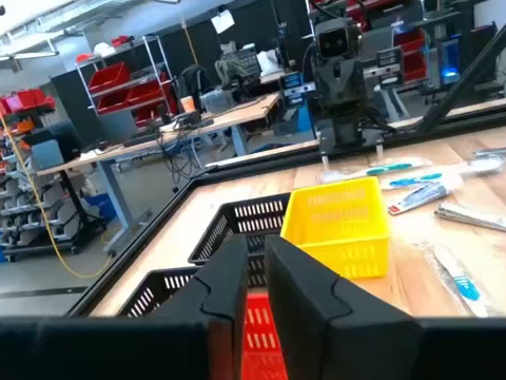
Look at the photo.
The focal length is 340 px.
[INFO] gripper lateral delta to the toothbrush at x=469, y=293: 20.3 centimetres to the right.
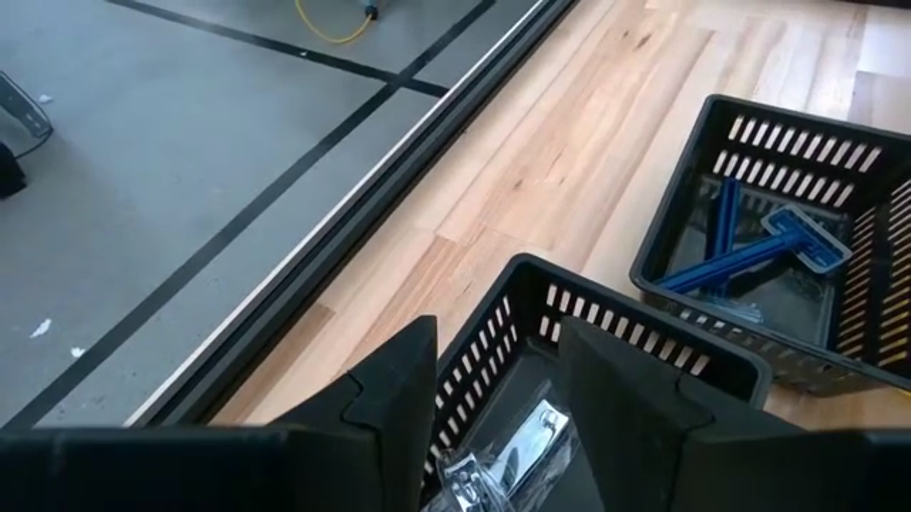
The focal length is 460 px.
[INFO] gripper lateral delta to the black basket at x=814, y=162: 19.8 centimetres to the right.
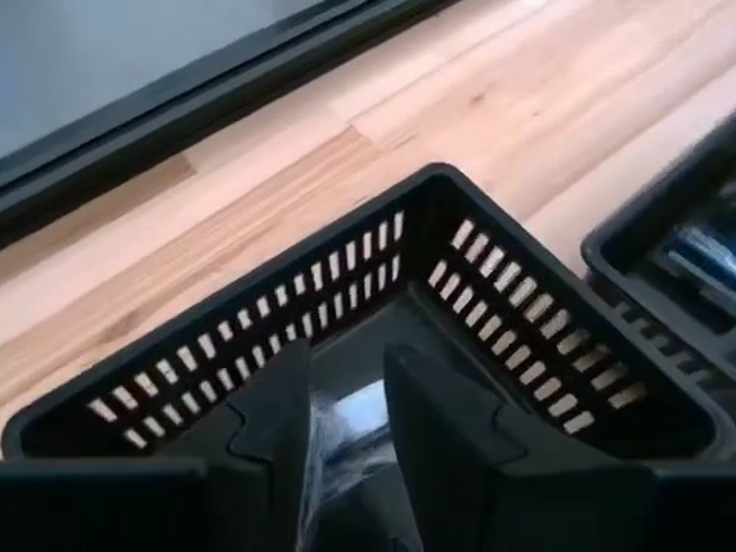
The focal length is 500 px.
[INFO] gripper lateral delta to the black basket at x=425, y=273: 3.7 centimetres to the right.
